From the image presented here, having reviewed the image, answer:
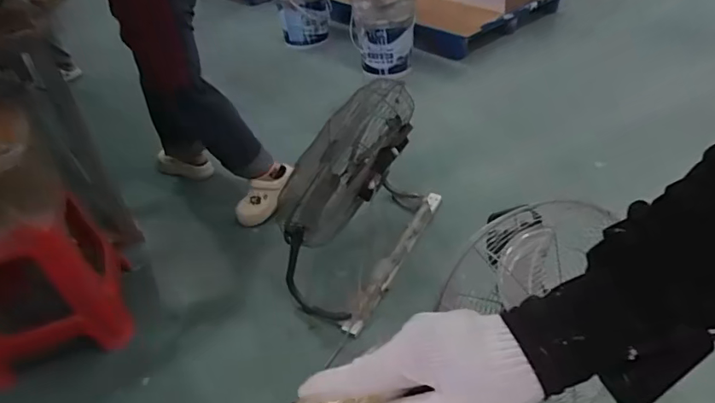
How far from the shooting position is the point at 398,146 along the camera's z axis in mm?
1280

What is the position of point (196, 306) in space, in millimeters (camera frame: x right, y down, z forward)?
(-466, 303, 1496)

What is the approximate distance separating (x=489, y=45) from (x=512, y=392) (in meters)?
2.59

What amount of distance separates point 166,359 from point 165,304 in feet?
1.38

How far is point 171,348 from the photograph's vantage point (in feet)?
4.40

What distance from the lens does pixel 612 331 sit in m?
0.32

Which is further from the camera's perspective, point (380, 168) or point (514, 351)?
point (380, 168)

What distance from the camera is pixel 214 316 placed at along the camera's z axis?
1.47 m

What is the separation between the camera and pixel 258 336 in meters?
1.38

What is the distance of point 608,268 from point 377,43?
2.29 metres

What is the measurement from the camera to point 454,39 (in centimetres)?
276.0

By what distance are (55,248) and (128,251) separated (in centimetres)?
39.5

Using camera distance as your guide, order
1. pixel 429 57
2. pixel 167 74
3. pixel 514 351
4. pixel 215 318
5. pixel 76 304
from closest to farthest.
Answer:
pixel 514 351
pixel 76 304
pixel 215 318
pixel 167 74
pixel 429 57

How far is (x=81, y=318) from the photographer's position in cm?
131.9

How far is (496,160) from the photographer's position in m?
2.08

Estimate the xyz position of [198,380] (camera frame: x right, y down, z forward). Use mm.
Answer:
(-392, 440, 1270)

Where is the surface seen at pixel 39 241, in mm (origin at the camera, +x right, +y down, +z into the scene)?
(-776, 97, 1259)

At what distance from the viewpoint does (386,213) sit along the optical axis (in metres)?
1.81

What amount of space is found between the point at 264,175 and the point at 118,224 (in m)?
0.50

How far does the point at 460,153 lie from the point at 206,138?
3.221 feet

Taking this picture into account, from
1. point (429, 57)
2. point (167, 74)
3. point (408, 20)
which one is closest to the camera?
point (167, 74)

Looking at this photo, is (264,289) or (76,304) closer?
(76,304)

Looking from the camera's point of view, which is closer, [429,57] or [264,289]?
[264,289]
